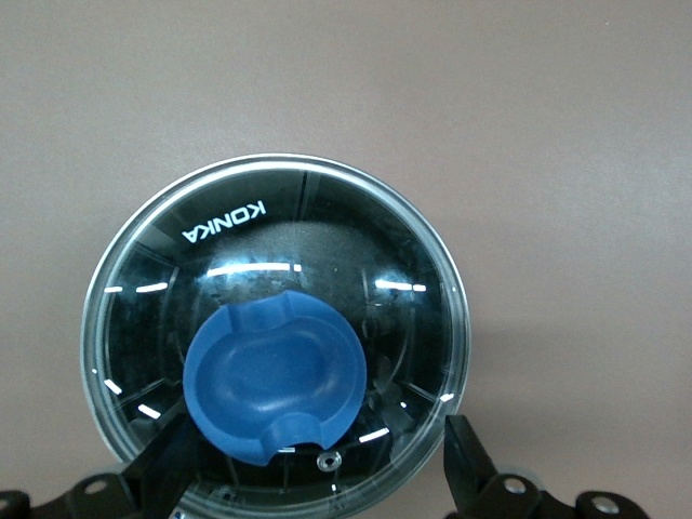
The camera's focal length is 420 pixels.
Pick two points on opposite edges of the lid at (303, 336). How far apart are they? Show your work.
True size ≈ 17.6 cm
Endpoints: (82, 336), (468, 336)
Size in pixels = 468 − 82 = 386 px
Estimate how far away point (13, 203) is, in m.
0.26
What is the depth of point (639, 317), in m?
0.30
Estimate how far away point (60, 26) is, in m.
0.26
